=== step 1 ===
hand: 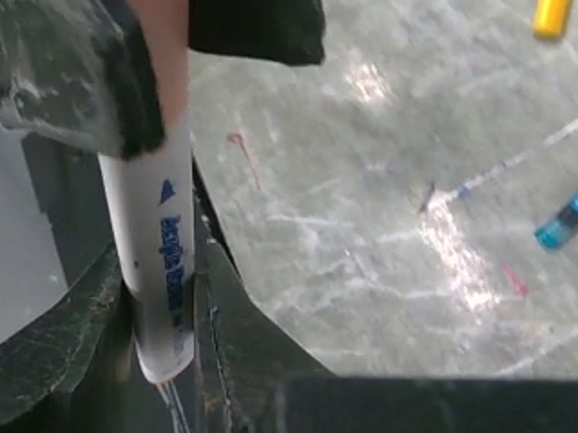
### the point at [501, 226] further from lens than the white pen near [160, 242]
yes

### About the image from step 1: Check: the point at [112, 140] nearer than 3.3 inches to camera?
yes

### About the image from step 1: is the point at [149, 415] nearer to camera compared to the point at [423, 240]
no

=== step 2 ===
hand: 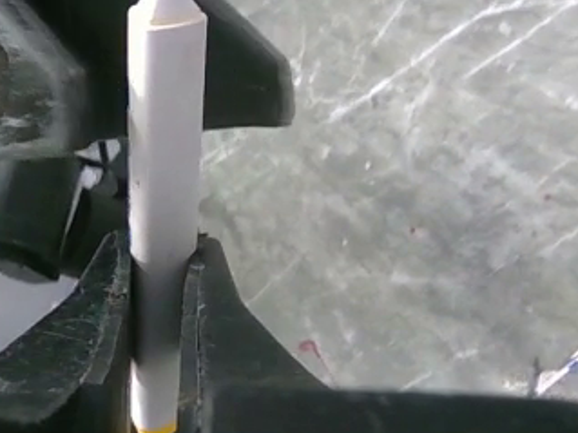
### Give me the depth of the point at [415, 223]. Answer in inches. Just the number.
14.6

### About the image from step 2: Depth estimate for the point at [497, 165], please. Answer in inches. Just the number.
13.8

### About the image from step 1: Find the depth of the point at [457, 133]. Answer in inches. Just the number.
13.8

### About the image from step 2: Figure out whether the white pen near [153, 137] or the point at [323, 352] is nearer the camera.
white pen near [153, 137]

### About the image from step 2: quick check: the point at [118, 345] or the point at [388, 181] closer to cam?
point at [118, 345]

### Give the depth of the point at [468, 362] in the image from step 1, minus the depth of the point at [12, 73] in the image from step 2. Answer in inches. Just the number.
9.0

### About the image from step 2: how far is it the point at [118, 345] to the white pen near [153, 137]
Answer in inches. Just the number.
1.4

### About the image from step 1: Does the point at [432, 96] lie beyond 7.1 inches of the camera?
yes

